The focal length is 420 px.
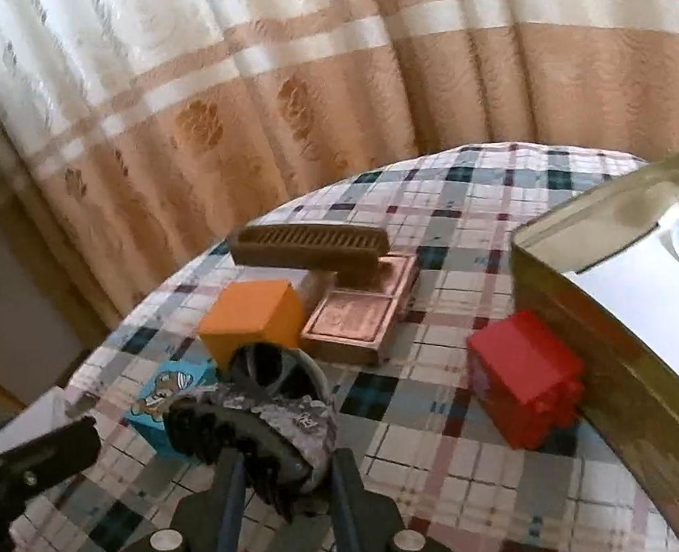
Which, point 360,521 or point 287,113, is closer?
point 360,521

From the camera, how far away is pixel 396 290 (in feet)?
0.70

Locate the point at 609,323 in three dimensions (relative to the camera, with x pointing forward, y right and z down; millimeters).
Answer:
(113, 88, 11)

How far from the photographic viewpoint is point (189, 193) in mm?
609

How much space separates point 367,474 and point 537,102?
1.211ft

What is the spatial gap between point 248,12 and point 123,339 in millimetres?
371

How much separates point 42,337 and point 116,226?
2.220ft

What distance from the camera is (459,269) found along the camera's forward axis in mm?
238

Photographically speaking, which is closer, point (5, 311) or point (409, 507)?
point (409, 507)

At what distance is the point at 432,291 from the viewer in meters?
0.23

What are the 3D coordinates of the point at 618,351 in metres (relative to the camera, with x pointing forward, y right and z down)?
(0.111, 0.091, 0.019)

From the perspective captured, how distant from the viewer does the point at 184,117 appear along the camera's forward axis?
1.800ft

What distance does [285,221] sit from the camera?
13.10 inches

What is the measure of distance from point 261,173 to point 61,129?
1.497 feet

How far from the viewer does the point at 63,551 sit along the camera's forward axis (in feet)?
0.42

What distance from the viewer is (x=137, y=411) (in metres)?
0.16

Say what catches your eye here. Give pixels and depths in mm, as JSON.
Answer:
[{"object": "orange block", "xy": [255, 318], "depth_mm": 187}, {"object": "dark clip", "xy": [258, 429], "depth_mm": 114}, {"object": "red block", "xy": [525, 378], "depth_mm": 130}]

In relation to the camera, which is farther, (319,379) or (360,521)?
(319,379)
